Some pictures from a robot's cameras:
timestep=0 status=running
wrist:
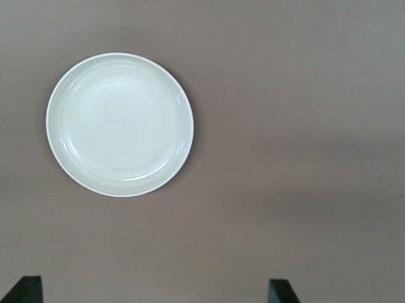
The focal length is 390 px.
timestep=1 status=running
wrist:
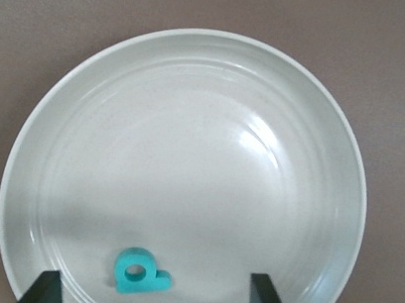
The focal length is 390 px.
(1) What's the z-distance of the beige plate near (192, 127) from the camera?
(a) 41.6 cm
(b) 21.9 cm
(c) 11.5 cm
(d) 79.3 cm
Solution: (b) 21.9 cm
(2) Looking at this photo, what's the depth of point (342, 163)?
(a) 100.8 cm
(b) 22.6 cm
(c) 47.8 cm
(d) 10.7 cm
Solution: (b) 22.6 cm
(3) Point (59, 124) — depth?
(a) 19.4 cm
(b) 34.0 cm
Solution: (a) 19.4 cm
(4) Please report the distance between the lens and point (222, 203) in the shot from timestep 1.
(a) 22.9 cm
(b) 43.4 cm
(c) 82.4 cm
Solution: (a) 22.9 cm
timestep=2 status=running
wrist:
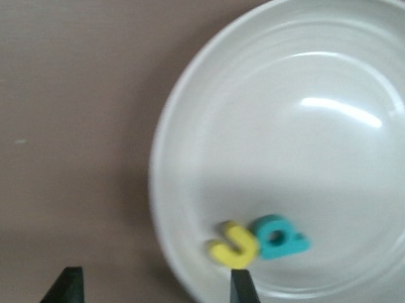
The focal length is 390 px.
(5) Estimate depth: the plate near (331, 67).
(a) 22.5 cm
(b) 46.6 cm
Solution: (a) 22.5 cm
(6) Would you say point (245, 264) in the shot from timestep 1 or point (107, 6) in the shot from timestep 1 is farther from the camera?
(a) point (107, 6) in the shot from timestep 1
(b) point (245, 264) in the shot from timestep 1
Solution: (b) point (245, 264) in the shot from timestep 1
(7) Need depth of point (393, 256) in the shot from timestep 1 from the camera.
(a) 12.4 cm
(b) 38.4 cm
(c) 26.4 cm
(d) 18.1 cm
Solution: (c) 26.4 cm
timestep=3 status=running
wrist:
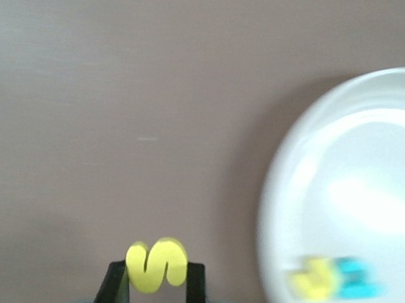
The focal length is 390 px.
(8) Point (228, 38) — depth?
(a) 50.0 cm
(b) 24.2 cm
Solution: (b) 24.2 cm
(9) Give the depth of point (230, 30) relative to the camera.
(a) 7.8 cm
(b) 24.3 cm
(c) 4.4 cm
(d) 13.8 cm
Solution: (b) 24.3 cm
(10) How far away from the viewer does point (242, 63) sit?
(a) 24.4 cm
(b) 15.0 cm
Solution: (a) 24.4 cm
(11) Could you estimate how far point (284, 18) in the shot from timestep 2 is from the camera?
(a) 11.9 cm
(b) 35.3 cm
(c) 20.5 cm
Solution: (c) 20.5 cm
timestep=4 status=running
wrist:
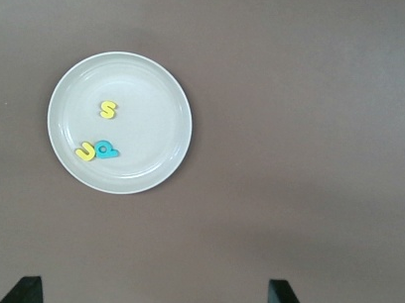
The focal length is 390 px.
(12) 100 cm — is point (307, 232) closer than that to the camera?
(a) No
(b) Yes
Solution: (b) Yes
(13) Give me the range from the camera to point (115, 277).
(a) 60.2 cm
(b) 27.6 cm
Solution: (a) 60.2 cm
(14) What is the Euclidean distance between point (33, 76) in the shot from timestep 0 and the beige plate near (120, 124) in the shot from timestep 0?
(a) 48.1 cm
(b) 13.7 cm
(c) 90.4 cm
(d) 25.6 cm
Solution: (b) 13.7 cm
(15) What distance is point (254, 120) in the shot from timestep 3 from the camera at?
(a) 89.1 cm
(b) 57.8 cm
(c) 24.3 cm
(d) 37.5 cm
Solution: (c) 24.3 cm
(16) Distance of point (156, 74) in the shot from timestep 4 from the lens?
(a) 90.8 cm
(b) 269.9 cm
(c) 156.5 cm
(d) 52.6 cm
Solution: (d) 52.6 cm
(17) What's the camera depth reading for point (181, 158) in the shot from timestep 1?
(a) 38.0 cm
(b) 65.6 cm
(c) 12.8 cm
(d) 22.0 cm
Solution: (d) 22.0 cm
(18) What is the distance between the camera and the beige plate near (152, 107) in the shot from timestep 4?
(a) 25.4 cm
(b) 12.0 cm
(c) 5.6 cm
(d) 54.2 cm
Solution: (d) 54.2 cm
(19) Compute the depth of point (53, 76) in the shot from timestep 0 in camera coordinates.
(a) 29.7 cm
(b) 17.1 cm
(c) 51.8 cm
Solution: (c) 51.8 cm
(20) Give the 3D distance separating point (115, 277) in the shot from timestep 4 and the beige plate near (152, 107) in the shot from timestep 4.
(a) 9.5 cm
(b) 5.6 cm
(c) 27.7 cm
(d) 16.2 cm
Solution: (c) 27.7 cm
